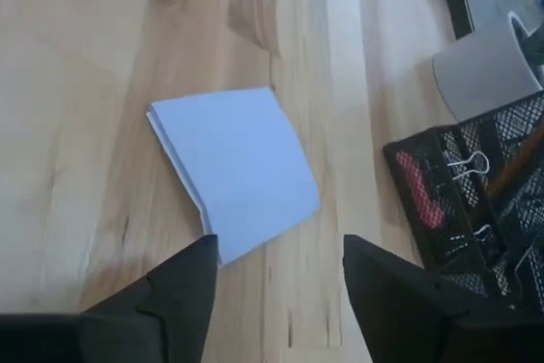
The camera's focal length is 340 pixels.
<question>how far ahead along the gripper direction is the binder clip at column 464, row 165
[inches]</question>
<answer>6.1 inches</answer>
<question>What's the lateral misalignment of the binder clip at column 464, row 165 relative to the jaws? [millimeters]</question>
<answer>158 millimeters right</answer>
